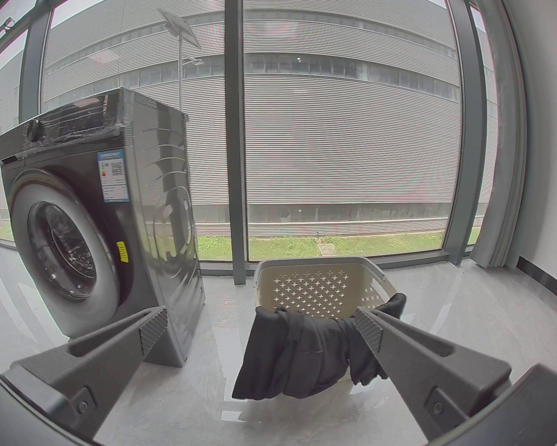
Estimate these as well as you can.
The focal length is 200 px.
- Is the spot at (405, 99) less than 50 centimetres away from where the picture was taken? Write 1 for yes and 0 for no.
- 0
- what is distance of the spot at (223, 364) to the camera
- 60.9 centimetres
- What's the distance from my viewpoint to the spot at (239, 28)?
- 61.8 centimetres
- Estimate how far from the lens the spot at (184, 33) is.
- 66.7 centimetres
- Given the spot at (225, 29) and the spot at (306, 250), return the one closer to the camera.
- the spot at (225, 29)
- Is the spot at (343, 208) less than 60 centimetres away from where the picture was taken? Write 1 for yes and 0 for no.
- 0
